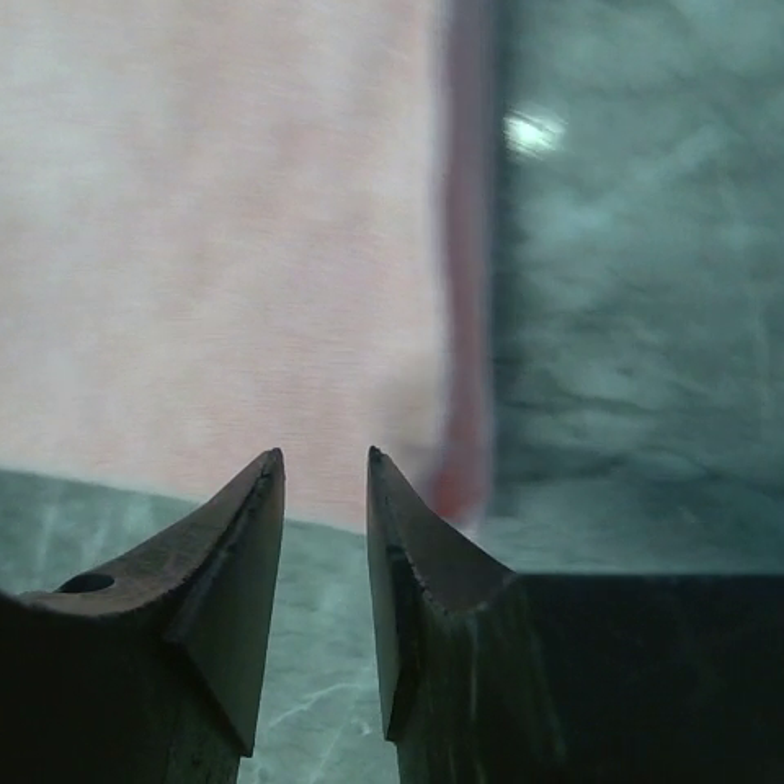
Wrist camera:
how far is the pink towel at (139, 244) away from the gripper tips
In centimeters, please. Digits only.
10.2
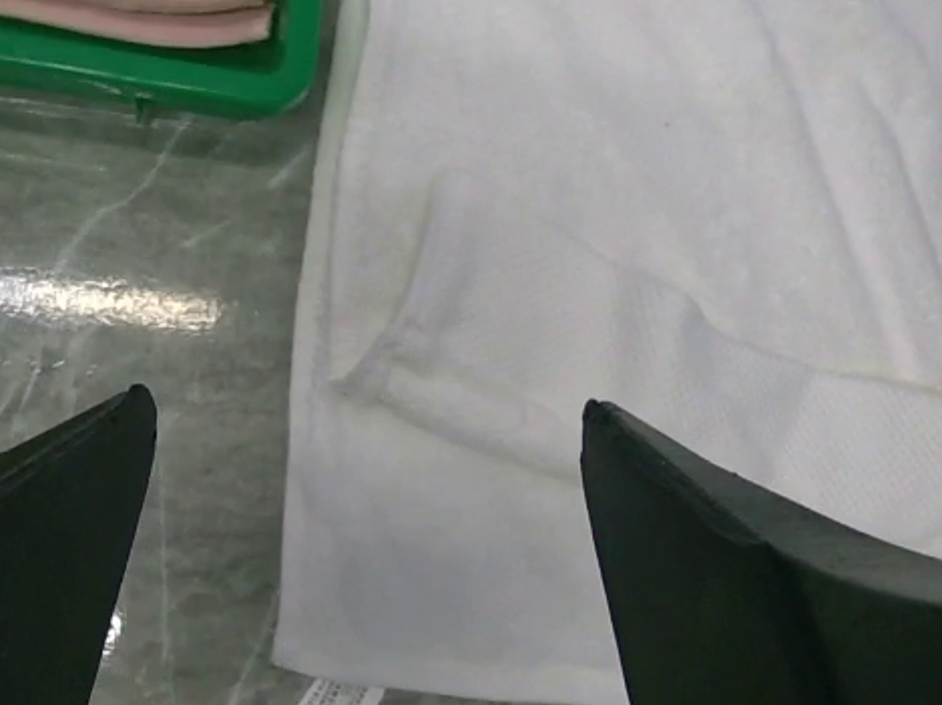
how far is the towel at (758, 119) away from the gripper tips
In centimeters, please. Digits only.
32.6
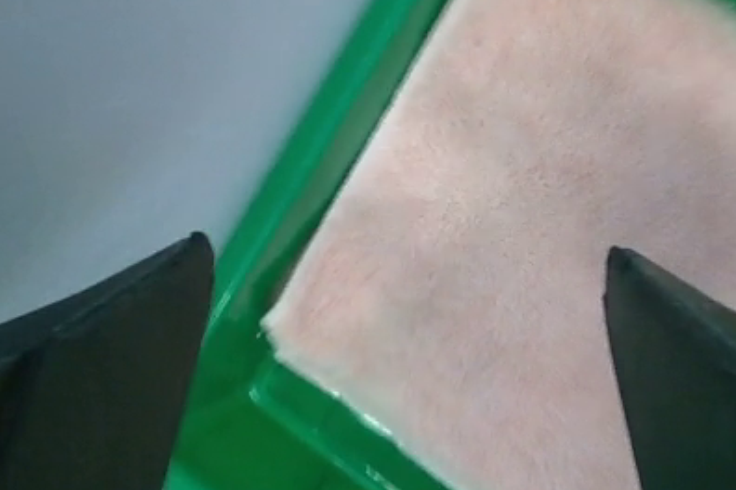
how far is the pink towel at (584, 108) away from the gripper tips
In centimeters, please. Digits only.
11.1
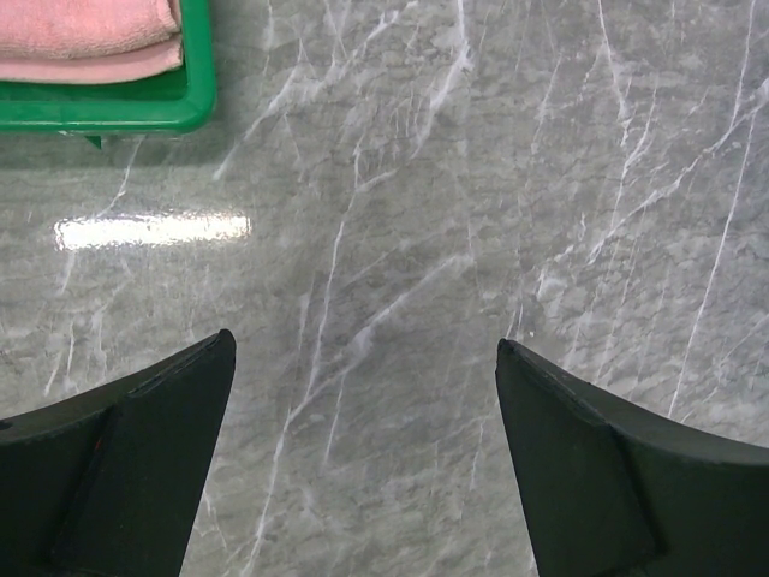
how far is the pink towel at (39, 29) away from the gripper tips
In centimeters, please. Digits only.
22.1
